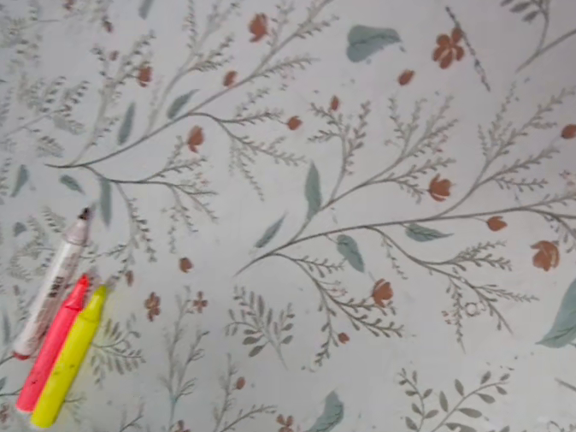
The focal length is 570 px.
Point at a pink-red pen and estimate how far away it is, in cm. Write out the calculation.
Location: (67, 314)
Endpoints: (20, 411), (87, 275)
Size in the image = sqrt((87 - 20)^2 + (411 - 275)^2) = 152 px
Physical size ≈ 11.6 cm
Depth = focal length * physical size / size in the image = 570 * 11.6 / 152 = 43.5 cm
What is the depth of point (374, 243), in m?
0.280
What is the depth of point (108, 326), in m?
0.402
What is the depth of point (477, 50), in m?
0.255
